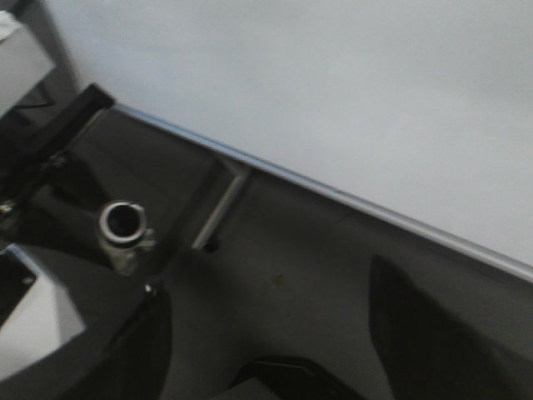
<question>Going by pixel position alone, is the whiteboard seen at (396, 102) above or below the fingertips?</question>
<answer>Above</answer>
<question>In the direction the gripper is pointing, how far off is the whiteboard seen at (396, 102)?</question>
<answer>27.7cm</answer>
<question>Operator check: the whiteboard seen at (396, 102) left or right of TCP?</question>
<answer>Right</answer>
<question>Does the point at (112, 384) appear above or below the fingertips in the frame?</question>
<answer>Below</answer>
